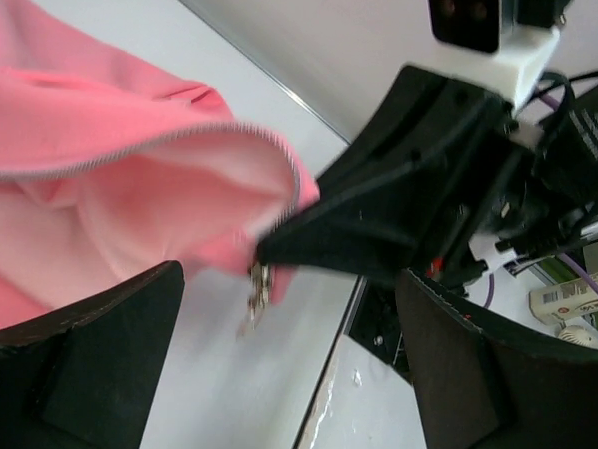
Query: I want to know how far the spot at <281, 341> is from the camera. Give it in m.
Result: 0.442 m or so.
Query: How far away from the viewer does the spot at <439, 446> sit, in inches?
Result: About 4.0 in.
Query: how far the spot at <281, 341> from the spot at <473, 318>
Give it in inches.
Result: Around 14.7 in.
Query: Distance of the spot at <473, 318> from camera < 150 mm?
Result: Yes.
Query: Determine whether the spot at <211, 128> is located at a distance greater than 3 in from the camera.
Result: Yes.
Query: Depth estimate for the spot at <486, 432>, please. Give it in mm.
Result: That's 75 mm.
